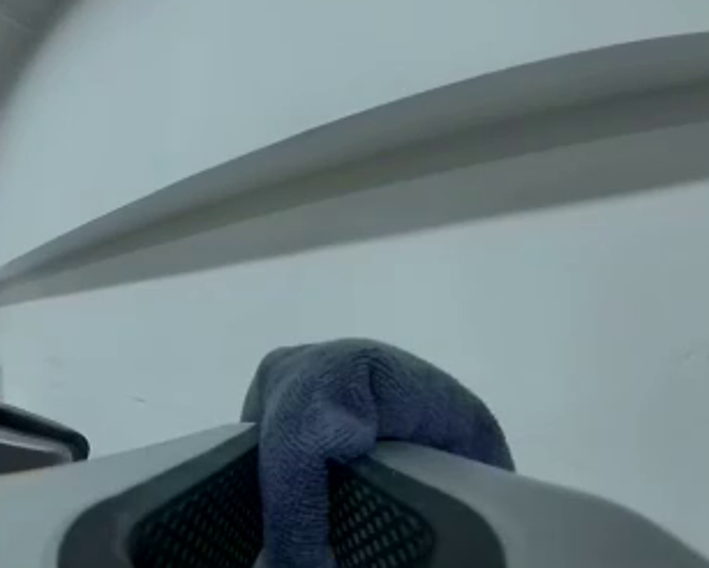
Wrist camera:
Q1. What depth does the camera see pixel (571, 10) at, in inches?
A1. 14.4 inches from the camera.

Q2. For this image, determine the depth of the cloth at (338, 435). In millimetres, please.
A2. Depth: 79 millimetres.

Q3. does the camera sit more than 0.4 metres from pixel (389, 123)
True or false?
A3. true

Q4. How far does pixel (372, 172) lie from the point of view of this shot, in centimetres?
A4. I'd say 64.0 centimetres.

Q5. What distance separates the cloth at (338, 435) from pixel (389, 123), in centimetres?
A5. My estimate is 52.6 centimetres.

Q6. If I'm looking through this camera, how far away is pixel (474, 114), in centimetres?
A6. I'd estimate 51.2 centimetres.

